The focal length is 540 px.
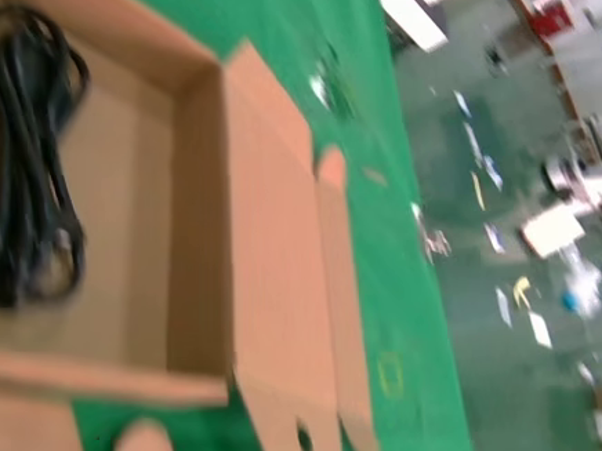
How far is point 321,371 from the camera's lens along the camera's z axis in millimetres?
429

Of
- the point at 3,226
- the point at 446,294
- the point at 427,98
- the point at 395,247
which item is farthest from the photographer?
the point at 427,98

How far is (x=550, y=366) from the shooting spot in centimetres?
342.3

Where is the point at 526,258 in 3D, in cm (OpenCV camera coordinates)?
(159.2, 23.7, 386.9)

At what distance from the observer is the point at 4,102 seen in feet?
0.910

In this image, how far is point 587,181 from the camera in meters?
5.155

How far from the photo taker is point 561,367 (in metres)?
3.595

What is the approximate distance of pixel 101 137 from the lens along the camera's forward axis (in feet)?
1.161

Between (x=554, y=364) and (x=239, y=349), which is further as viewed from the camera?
(x=554, y=364)

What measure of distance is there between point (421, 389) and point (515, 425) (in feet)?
8.156

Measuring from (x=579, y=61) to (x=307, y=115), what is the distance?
806.3 cm

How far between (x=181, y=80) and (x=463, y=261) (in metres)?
2.692

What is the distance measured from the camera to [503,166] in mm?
4310

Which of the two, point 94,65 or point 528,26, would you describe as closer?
point 94,65

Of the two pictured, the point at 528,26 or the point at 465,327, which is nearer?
the point at 465,327

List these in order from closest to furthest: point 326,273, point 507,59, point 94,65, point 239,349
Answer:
point 239,349
point 94,65
point 326,273
point 507,59

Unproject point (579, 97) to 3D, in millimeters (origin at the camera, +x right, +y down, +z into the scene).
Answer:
(3647, -1681, 7265)

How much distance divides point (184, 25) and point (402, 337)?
0.373 m

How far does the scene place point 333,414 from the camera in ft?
1.393

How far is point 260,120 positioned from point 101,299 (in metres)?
0.197

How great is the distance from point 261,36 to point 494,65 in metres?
5.455

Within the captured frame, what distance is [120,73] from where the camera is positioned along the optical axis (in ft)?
1.274

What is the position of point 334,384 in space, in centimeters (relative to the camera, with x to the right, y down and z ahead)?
(2.8, 13.3, 44.9)
